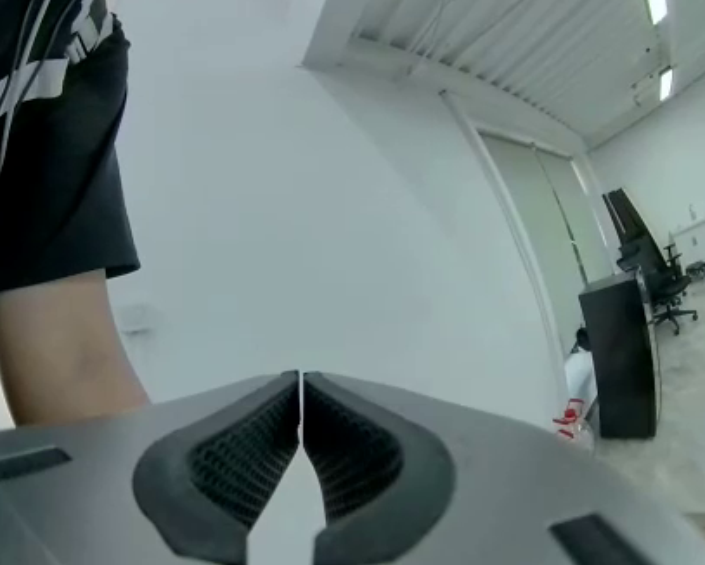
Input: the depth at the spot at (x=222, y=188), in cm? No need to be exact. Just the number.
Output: 74
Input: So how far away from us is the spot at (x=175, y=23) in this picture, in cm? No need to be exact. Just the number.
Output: 73
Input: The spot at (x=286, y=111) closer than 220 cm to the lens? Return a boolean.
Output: True
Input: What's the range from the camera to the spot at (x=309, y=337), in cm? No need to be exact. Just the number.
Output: 80
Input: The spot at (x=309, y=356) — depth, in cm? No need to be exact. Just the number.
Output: 79
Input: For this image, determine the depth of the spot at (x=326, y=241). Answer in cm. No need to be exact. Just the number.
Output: 89
